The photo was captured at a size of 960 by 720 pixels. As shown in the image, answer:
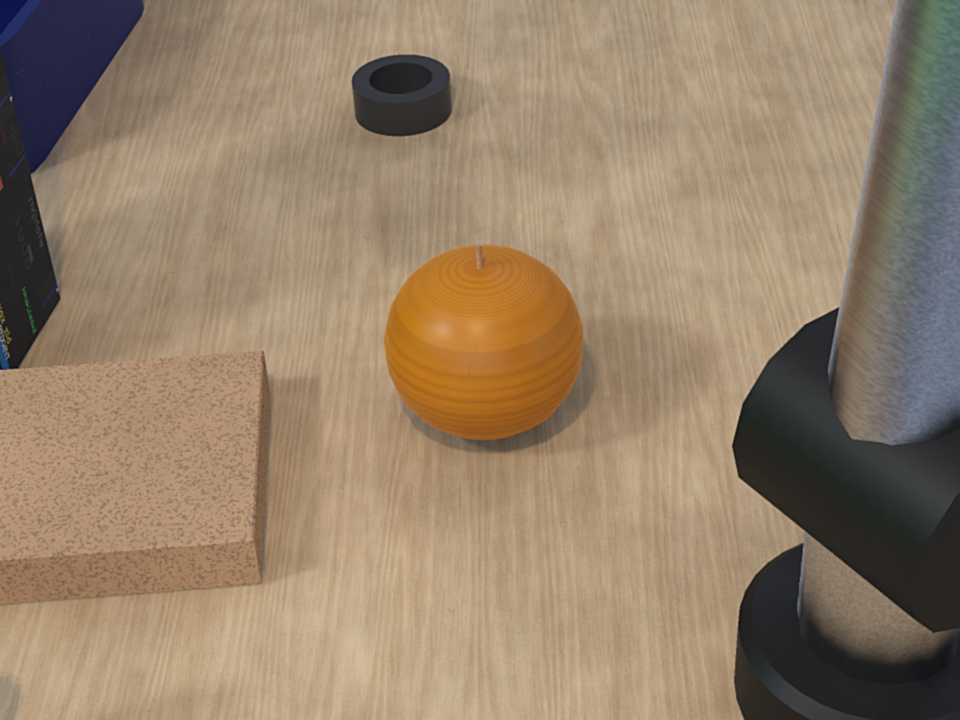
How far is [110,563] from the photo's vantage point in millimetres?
605

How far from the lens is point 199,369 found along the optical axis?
680mm

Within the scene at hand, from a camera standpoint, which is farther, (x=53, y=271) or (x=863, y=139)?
(x=863, y=139)

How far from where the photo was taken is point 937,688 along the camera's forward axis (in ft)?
1.711

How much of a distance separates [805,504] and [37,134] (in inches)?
19.39

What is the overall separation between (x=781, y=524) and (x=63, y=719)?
0.262 m

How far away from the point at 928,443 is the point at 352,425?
279 mm

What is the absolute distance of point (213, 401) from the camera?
0.664m

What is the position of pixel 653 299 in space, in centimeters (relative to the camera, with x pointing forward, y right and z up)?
(74.1, 7.5, 2.6)

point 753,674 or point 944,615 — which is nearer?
point 944,615

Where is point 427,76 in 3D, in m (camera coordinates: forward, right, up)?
(0.875, -0.027, 0.144)

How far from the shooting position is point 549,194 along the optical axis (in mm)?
810

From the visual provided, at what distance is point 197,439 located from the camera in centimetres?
64.6

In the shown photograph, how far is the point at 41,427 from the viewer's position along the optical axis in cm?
65.6

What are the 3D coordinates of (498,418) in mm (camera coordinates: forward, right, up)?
(640, 7, -22)

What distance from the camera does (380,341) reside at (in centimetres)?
72.6

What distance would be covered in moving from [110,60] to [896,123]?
59.6 centimetres

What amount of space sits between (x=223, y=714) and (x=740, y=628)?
6.79 inches

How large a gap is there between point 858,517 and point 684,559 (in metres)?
0.149

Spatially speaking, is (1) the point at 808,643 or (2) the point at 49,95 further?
(2) the point at 49,95

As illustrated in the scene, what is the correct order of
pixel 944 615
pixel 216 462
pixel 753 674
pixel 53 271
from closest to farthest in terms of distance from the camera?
pixel 944 615, pixel 753 674, pixel 216 462, pixel 53 271

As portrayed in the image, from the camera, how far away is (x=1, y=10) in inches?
38.55

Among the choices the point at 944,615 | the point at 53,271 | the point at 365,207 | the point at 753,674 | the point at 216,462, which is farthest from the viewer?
the point at 365,207
